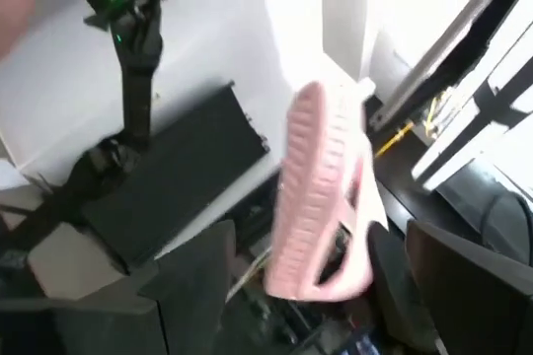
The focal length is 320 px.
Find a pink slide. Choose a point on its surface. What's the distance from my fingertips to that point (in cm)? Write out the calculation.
Where the fingertips would meet: pixel (326, 231), depth ≈ 10.9 cm
Pink slide: pixel (326, 166), depth ≈ 12.2 cm
Ahead = object depth − fingertip depth = 12.2 − 10.9 = 1.3 cm
Right of the fingertips ≈ 0.1 cm
Down from the fingertips ≈ -2.3 cm
Distance = √(ahead² + right² + down²) = √(1.3² + 0.1² + (-2.3)²) = 2.6 cm
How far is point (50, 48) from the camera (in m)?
2.431
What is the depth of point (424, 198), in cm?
357.0
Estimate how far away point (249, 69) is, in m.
3.258
